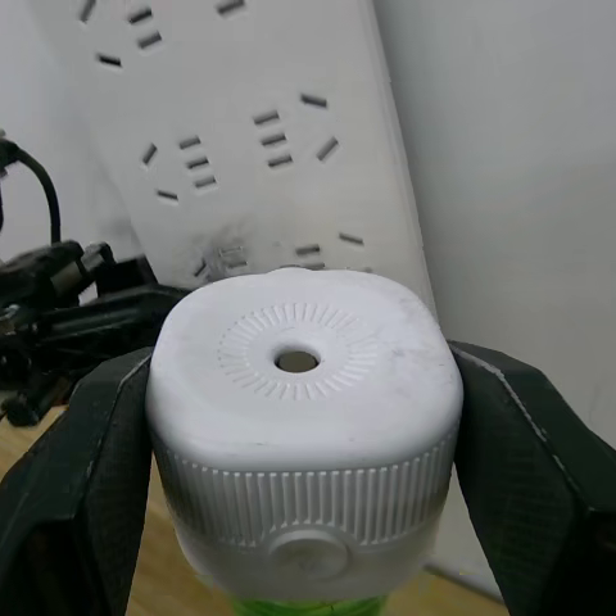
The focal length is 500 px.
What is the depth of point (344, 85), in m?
0.148
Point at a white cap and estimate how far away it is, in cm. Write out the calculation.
Pixel: (307, 478)
Opposite edges: (153, 434), (456, 434)
Span in pixels = 456 − 153 = 303 px
Real span ≈ 4.8 cm
Distance from the camera = focal length × real span ÷ span in pixels = 500 × 4.8 ÷ 303 = 7.9 cm
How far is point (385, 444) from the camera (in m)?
0.073
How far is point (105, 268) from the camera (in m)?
0.212
